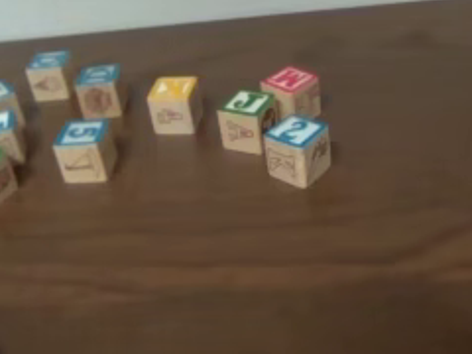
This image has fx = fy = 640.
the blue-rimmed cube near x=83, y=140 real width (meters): 0.038
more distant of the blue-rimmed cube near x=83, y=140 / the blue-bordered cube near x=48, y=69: blue-bordered cube
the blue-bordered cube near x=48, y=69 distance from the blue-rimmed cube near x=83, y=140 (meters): 0.126
